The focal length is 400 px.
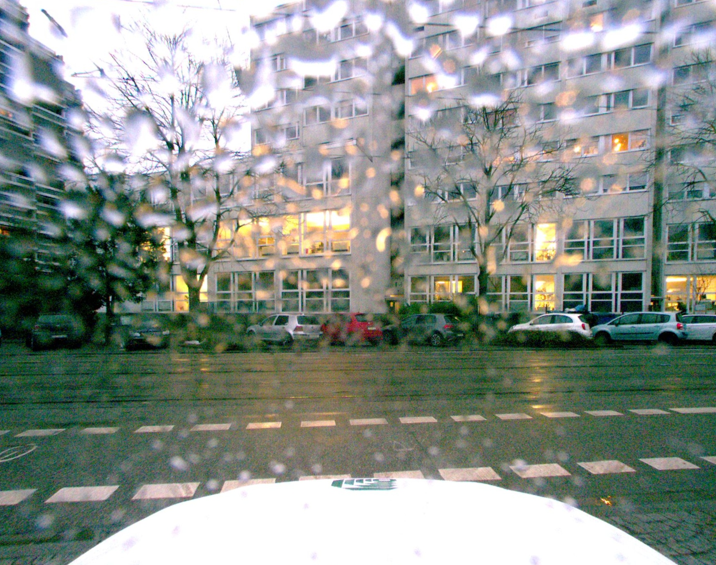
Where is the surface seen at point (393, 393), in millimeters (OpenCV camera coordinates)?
(645, 2003, 7104)

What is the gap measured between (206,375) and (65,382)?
279 centimetres

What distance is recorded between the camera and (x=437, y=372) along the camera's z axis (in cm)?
925

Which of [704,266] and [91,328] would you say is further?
[704,266]

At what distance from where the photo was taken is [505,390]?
23.9 ft

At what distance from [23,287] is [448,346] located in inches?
972

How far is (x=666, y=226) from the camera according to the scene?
30245 millimetres

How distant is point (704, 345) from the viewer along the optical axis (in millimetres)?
17011

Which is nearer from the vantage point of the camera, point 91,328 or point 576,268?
point 91,328

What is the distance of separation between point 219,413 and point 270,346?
10.6 m

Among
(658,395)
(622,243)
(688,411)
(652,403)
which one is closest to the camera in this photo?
(688,411)

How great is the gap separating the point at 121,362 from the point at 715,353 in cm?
1965

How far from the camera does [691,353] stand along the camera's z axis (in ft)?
44.3

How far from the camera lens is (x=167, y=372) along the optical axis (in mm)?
9591

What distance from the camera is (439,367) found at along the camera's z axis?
10255mm

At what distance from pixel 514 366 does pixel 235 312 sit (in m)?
22.1

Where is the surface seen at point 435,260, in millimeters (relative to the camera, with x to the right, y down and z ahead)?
(6089, -1628, 31770)

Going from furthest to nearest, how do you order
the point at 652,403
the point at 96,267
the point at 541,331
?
the point at 96,267 → the point at 541,331 → the point at 652,403

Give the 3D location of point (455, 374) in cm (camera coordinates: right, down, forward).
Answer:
(228, 213, 917)

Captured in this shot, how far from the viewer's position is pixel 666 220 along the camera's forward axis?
30.3 m

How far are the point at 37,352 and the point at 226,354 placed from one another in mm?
7813

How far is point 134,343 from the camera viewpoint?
15220 mm

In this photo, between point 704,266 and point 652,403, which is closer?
point 652,403
